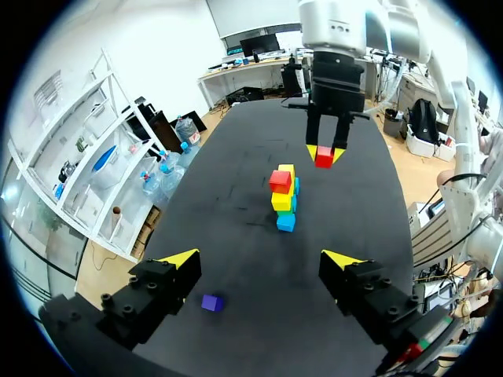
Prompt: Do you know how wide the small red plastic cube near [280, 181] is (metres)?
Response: ~0.037 m

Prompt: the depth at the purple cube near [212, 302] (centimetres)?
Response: ~25.3 cm

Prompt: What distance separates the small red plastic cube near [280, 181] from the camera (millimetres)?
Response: ~273 mm

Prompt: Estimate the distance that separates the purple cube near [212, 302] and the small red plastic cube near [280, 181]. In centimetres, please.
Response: ~26.0 cm

